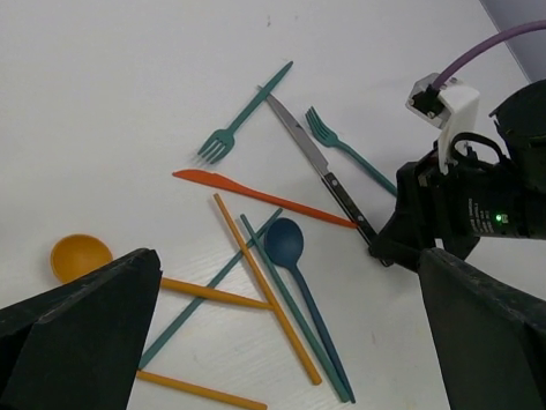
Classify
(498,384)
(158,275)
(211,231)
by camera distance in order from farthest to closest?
(211,231), (158,275), (498,384)

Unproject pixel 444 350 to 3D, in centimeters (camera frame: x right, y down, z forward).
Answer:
(4.7, 4.0, 12.0)

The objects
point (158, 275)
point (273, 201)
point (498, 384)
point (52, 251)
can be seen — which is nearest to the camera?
point (498, 384)

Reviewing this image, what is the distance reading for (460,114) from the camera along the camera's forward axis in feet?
1.110

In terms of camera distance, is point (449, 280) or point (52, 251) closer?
point (449, 280)

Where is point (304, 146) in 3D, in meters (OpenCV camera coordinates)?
(0.033, -0.062, 0.475)

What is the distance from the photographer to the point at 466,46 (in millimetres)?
679

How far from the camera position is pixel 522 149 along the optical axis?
26.8 cm

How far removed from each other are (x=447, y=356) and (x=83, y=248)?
0.960ft

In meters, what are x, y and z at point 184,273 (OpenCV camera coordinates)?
(-0.072, 0.056, 0.376)

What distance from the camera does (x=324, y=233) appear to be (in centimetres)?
44.4

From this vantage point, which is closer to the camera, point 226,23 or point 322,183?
point 322,183

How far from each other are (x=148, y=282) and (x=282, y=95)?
0.384m

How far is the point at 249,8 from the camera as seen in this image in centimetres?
52.7

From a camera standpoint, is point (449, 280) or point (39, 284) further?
point (39, 284)

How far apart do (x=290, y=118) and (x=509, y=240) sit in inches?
12.54

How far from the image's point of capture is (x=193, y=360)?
0.352 m

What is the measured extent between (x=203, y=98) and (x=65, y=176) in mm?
151

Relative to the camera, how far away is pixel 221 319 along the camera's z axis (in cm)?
37.2

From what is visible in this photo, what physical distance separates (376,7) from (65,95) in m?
0.437

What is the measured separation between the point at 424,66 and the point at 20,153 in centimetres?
50.3

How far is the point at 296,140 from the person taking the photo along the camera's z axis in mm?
475

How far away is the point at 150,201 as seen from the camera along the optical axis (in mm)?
389
